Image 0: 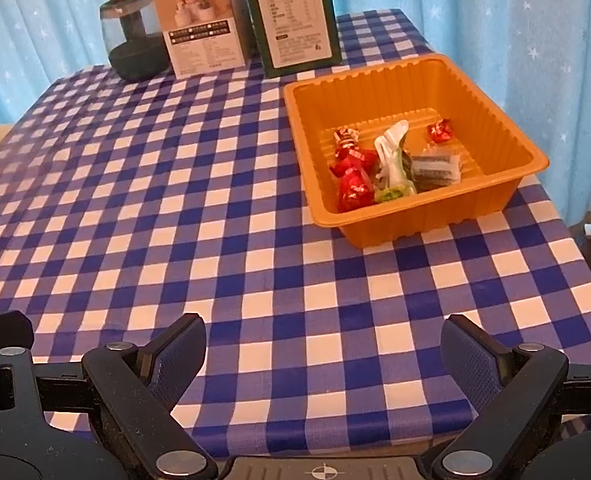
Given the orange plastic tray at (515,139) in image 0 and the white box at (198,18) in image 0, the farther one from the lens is the white box.
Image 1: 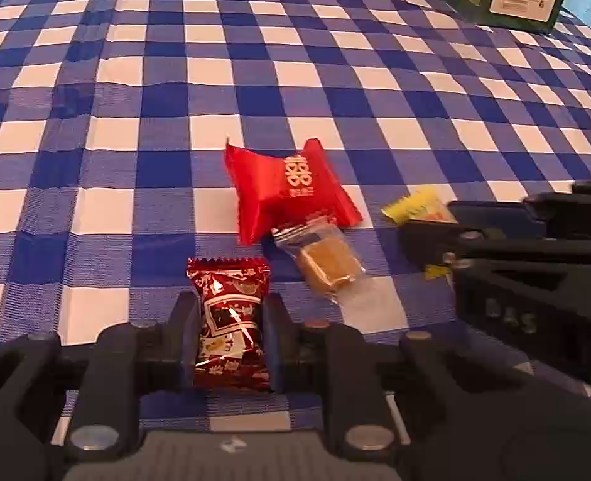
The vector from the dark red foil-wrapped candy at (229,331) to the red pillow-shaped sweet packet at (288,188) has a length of 7 centimetres.
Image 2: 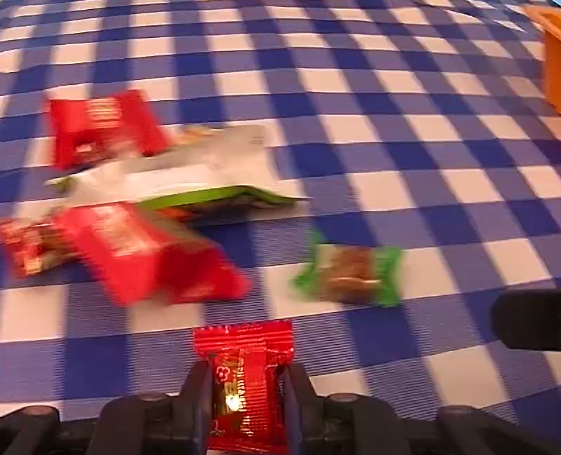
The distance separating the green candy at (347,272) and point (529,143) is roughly 19 centimetres.
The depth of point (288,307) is 21 centimetres.
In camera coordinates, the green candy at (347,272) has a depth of 20 centimetres.
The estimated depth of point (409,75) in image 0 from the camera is 57 centimetres.
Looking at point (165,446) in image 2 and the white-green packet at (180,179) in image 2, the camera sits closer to point (165,446) in image 2.
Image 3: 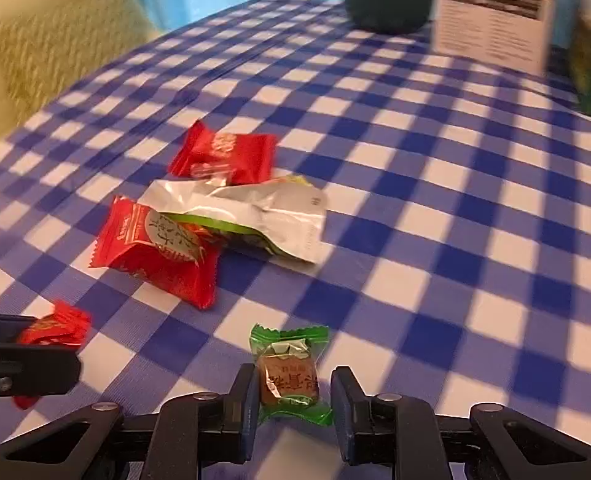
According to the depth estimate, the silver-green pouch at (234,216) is 25 centimetres from the camera.
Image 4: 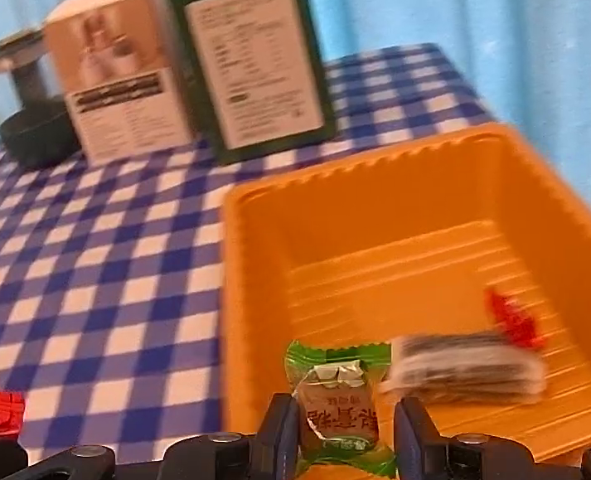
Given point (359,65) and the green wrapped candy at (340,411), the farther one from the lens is point (359,65).
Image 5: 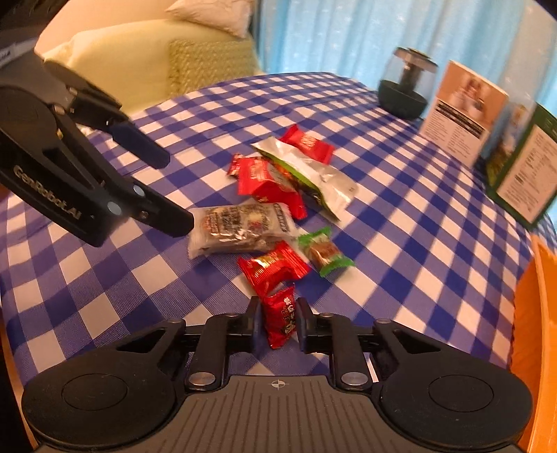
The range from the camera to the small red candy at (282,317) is 13 centimetres.
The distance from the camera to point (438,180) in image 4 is 43 centimetres.
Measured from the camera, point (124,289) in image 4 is 48 centimetres away.
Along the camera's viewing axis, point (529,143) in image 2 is 31 centimetres out.
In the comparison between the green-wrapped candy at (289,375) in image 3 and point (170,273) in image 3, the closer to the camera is the green-wrapped candy at (289,375) in image 3.
